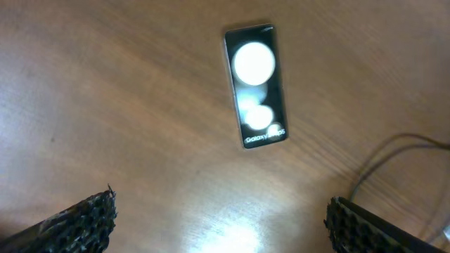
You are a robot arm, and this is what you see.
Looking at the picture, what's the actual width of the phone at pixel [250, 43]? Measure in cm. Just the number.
7.1

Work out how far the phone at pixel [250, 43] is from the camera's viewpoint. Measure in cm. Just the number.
31.2

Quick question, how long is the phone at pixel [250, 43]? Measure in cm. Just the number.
16.8

